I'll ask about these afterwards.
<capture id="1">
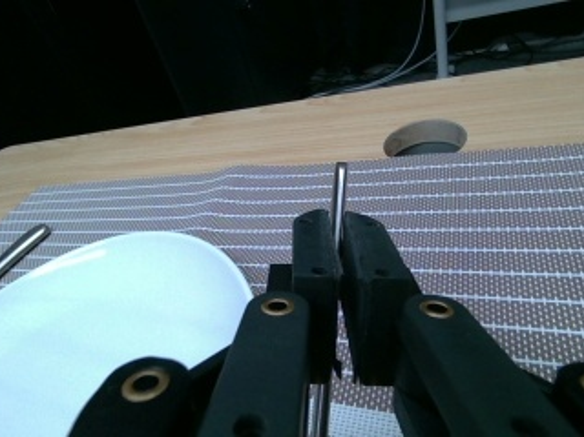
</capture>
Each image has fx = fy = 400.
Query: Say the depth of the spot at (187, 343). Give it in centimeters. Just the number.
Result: 18.0
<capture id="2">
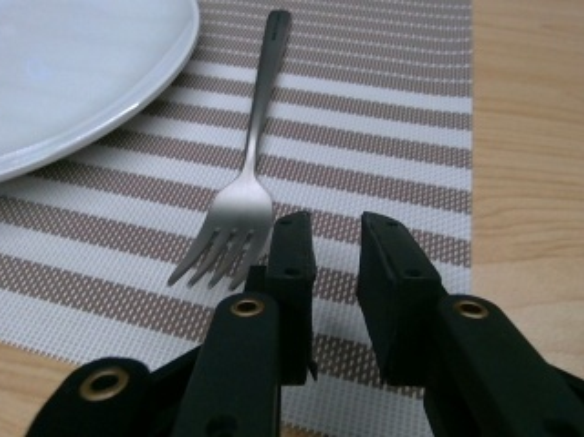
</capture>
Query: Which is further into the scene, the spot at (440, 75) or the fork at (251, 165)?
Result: spot at (440, 75)
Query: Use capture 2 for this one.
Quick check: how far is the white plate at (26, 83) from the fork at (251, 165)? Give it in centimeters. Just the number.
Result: 12.4
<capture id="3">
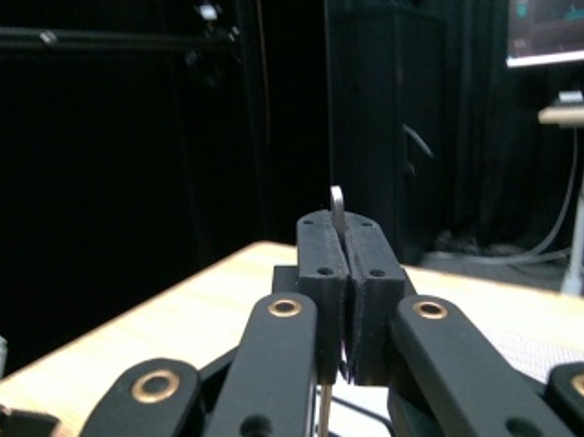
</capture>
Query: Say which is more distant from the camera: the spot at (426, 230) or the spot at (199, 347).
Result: spot at (426, 230)
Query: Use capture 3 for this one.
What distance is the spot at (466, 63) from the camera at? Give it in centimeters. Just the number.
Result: 183.0
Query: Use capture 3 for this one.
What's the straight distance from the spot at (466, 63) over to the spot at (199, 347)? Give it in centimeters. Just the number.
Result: 188.0
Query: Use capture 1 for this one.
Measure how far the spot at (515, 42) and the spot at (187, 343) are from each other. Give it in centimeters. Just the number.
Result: 190.9
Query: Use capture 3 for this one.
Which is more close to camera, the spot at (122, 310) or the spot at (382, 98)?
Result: spot at (122, 310)
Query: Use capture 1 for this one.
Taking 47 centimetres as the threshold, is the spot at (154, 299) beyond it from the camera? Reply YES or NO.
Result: NO
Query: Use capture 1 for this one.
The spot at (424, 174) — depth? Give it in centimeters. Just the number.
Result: 22.1
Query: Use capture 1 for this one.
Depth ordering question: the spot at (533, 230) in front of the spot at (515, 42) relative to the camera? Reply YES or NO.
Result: YES
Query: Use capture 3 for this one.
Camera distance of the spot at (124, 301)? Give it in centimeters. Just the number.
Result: 123.9
